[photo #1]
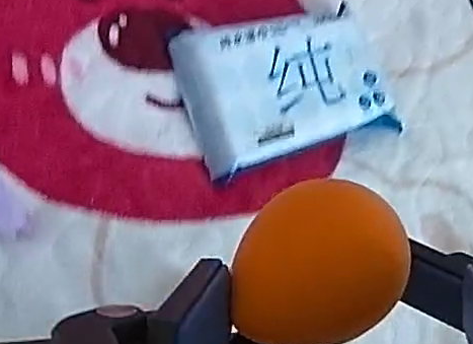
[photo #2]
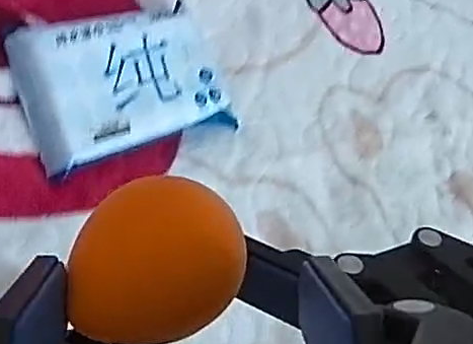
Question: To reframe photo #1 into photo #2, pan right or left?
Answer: Right

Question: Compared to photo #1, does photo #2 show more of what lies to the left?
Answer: No

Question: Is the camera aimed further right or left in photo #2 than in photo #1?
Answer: Right

